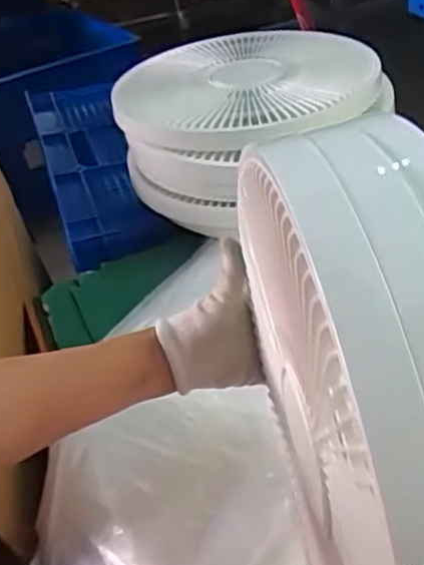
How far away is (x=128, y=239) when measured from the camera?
933mm

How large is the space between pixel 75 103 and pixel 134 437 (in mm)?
877

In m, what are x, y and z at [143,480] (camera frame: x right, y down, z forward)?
(-0.058, 0.172, 0.594)

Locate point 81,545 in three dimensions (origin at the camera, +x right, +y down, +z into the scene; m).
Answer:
(-0.108, 0.221, 0.579)

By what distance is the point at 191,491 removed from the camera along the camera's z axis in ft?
1.90

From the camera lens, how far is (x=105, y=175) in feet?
3.50

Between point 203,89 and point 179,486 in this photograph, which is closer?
point 179,486

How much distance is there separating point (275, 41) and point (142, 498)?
2.321 ft

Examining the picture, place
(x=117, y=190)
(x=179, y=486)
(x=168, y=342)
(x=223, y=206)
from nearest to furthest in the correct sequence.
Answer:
(x=168, y=342) → (x=179, y=486) → (x=223, y=206) → (x=117, y=190)

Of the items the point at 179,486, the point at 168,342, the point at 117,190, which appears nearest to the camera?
the point at 168,342

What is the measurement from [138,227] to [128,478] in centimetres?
41.4

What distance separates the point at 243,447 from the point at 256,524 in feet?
0.26

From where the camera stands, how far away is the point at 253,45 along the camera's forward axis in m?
1.02

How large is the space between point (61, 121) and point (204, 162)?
61.1 centimetres

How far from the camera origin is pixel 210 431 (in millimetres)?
622

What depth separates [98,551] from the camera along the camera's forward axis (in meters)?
0.56

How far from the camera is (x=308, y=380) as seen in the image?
0.41 meters

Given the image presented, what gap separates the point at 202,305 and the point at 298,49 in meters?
0.59

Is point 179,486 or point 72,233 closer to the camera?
point 179,486

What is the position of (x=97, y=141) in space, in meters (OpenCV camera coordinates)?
(-0.188, -0.235, 1.182)

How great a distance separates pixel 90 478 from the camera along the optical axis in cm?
60.5

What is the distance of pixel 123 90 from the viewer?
0.94 m
